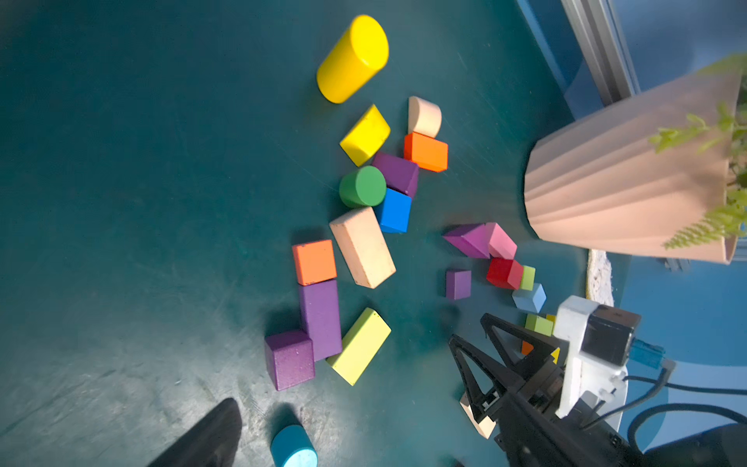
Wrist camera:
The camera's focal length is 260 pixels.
Operator: Compared with 0.01 meters, is the orange block at column 426, row 151 narrower?
Robot: No.
Operator: Relative to the blue cube at column 392, row 211, how far left/right, up/down and forward/back is the orange block at column 426, row 151, using the camera's directions?
Robot: Right by 0.038 meters, up by 0.062 meters, forward by 0.036 meters.
